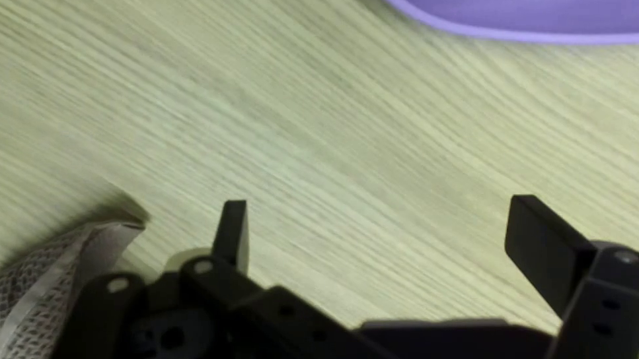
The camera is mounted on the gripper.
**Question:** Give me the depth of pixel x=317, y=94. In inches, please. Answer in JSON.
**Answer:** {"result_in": 8.8}

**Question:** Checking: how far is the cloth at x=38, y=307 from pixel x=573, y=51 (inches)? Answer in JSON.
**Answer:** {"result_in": 10.5}

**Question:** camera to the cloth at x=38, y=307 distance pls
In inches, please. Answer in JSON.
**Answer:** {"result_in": 8.6}

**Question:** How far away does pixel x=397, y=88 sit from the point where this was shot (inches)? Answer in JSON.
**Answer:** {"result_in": 8.7}

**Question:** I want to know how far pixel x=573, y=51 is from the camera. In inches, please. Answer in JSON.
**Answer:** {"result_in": 8.4}

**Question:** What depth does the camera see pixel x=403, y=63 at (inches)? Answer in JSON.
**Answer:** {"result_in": 8.5}

